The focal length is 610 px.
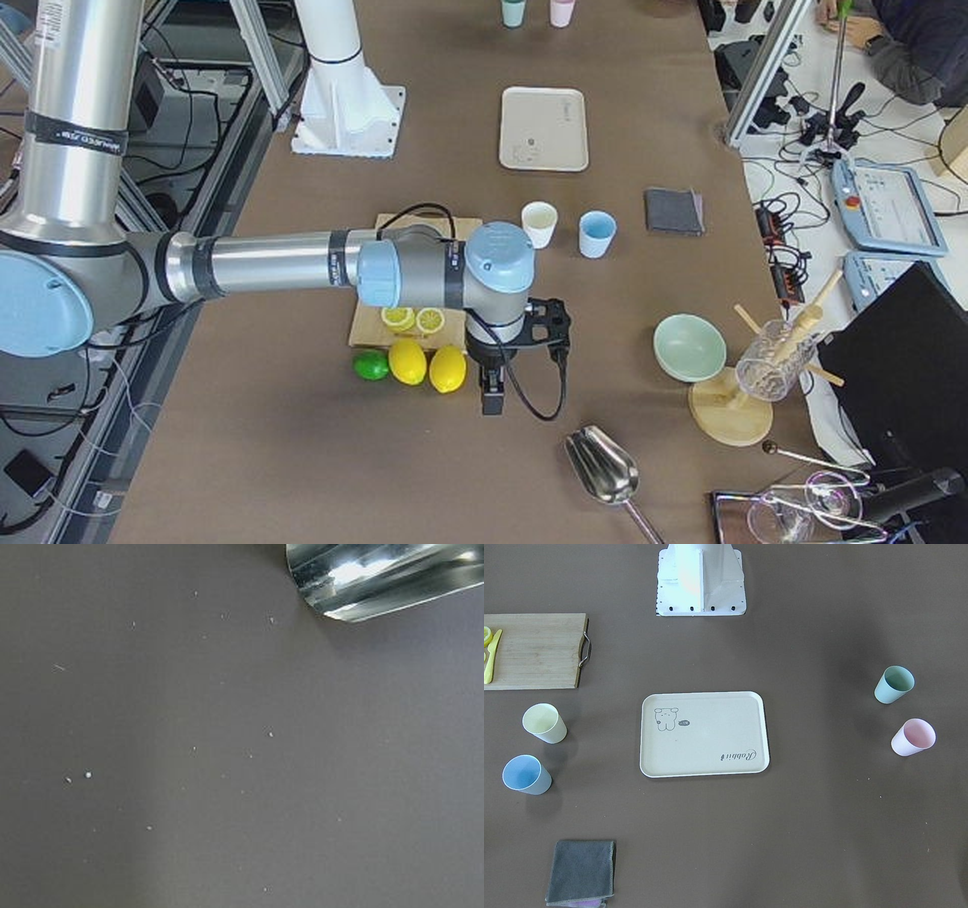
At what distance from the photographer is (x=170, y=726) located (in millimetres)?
339

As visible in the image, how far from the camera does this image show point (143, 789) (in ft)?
1.114

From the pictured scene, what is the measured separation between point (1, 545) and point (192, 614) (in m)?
0.109

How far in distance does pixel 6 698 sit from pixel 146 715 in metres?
0.076

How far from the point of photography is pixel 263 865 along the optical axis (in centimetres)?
34.3

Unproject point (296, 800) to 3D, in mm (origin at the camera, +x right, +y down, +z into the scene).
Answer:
(31, 42, 342)

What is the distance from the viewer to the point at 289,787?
1.123 feet

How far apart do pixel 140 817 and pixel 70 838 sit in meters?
0.040

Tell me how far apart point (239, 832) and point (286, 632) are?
11.5cm

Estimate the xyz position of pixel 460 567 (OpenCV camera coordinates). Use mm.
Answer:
(108, -78, 298)

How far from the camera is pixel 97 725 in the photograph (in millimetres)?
338

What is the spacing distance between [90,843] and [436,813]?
0.643ft

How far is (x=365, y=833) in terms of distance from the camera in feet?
1.130

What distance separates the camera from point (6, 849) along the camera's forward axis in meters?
0.338

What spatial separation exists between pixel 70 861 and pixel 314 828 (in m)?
0.138

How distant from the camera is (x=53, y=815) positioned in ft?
1.110

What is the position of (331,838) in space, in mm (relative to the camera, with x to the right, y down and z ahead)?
(51, 64, 344)

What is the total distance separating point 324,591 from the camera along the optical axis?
12.85 inches
